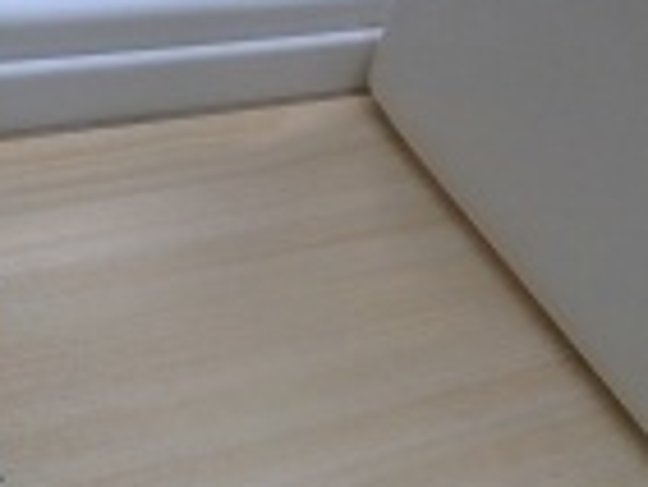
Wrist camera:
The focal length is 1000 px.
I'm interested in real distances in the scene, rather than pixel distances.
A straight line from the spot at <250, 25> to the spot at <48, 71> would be 58 millimetres long.
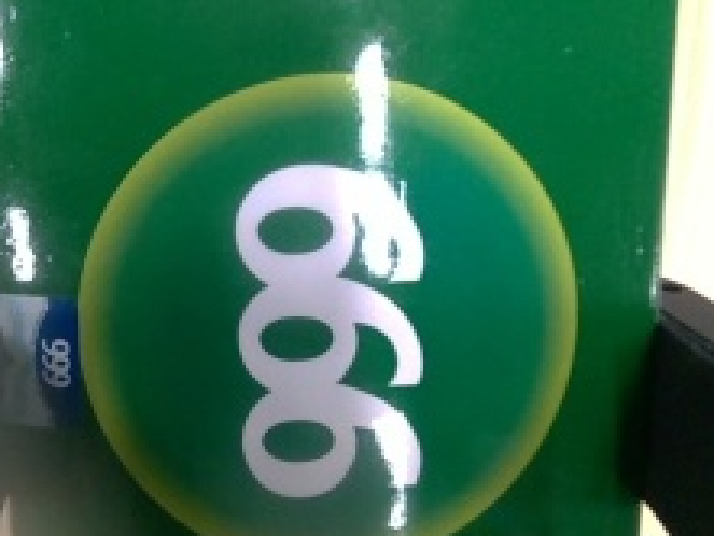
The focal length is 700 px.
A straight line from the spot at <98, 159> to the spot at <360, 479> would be 46 millimetres long.
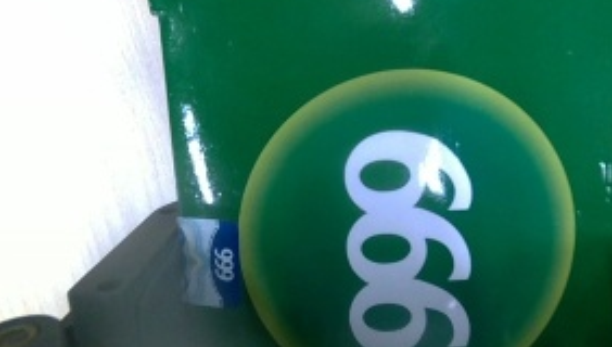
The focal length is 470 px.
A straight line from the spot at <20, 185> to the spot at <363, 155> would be 161 millimetres long.
